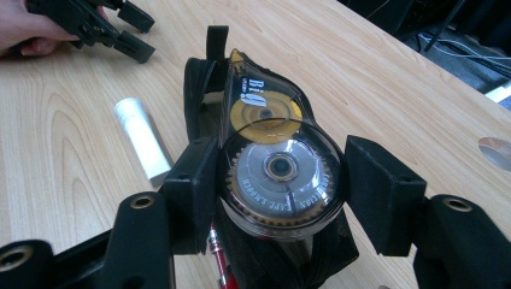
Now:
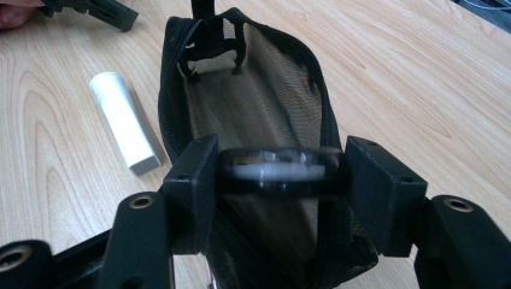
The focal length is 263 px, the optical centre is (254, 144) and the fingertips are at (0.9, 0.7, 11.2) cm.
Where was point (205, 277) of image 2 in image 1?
[212, 274]
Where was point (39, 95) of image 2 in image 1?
[65, 115]
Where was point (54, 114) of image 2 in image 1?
[79, 132]
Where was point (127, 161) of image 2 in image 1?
[147, 174]
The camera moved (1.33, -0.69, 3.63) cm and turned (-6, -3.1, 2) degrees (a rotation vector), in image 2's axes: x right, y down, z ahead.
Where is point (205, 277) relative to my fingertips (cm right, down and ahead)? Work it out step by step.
Match in image 1: (212, 274)
Lens distortion: small
With the camera's turn undone = (212, 274) rotated by (6, 3.1, -2) degrees = (232, 242)
Shift in y = 242 − 277 = -35 px
Pixels from centre = 242 − 144 = 98 px
Depth = (focal length × move down − pixels from centre × move ahead) ÷ shift = (263 × (-0.69) − 98 × 3.63) ÷ (-35) = (-181.47 − 355.74) ÷ (-35) = -537.21 ÷ (-35) = 15.3 cm
Right of the camera = (x − centre x) × depth ÷ focal length = (205 − 254) × 15.3 ÷ 263 = -2.9 cm
Down from the camera = (y − centre y) × depth ÷ focal length = (277 − 144) × 15.3 ÷ 263 = 7.7 cm
From the fingertips = (right, down, depth) − fingertips = (-2.9, 7.7, 15.3) − (0.9, 0.7, 11.2) = (-3.8, 7.0, 4.1) cm
Would the fingertips close on that exact spot? no
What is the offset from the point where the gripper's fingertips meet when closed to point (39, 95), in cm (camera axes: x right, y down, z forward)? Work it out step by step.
Match in image 1: (65, 115)
Lens distortion: small
With the camera's turn undone = (65, 115) rotated by (6, 3.1, -2) degrees = (82, 95)
Shift in x = 82 − 39 = 43 px
Pixels from centre = 82 − 254 = -172 px
Depth = (focal length × move right − pixels from centre × move ahead) ÷ shift = (263 × 1.33 − (-172) × 3.63) ÷ 43 = (349.79 − (-624.36)) ÷ 43 = 974.15 ÷ 43 = 22.7 cm
Right of the camera ≈ -18.9 cm
Down from the camera ≈ -4.2 cm
From the fingertips = (right, down, depth) − fingertips = (-18.9, -4.2, 22.7) − (0.9, 0.7, 11.2) = (-19.8, -4.9, 11.5) cm
Would the fingertips close on that exact spot? no
